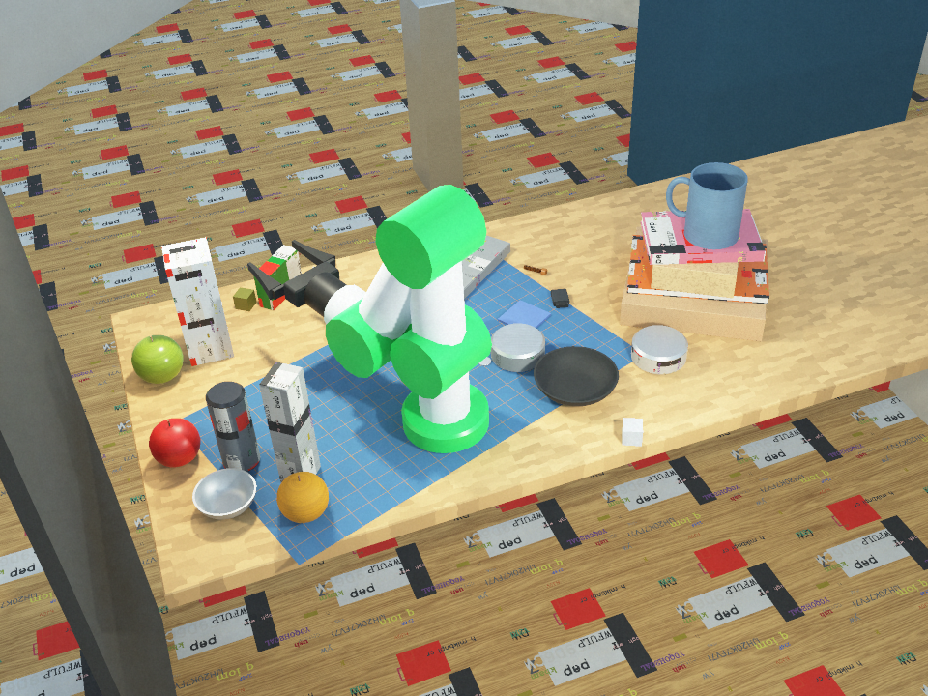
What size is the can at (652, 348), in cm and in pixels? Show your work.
True size ≈ 8.4 cm
Edges: (631, 345), (687, 353)
Apparent size = √((687 - 631)² + (353 - 345)²) = 57 px
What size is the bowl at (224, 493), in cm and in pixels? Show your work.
True size ≈ 8.3 cm
Edges: (193, 493), (255, 493)
Apparent size = 255 - 193 = 62 px
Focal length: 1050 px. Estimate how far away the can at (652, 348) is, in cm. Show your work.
Depth = focal length × true size / apparent size = 1050 × 8.4 / 57 = 154.7 cm
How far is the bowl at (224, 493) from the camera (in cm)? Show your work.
Depth = focal length × true size / apparent size = 1050 × 8.3 / 62 = 140.6 cm
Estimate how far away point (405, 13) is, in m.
3.29
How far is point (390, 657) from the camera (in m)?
2.19
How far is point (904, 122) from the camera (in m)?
2.17
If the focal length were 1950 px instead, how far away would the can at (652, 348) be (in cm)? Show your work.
Depth = focal length × true size / apparent size = 1950 × 8.4 / 57 = 287.4 cm
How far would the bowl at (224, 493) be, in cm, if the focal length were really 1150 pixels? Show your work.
Depth = focal length × true size / apparent size = 1150 × 8.3 / 62 = 154.0 cm
